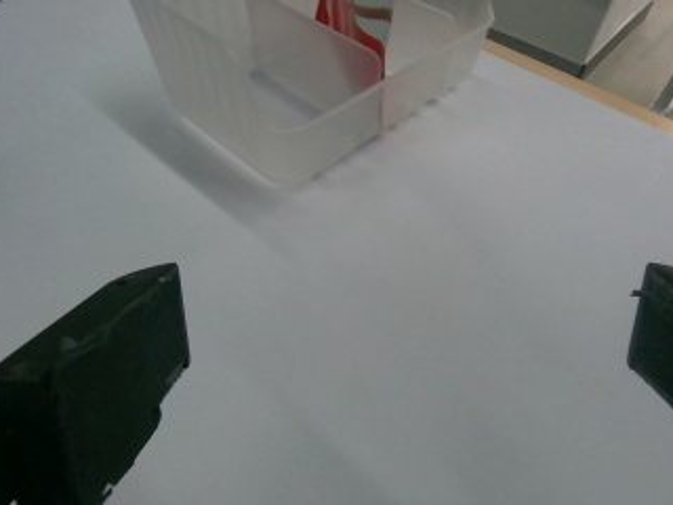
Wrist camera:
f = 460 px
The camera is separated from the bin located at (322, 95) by 32.8 cm.
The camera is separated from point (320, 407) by 20.2 cm.
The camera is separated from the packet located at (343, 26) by 29.3 cm.
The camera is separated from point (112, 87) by 35.0 cm.
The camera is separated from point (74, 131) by 31.6 cm.
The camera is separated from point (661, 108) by 139.0 cm.
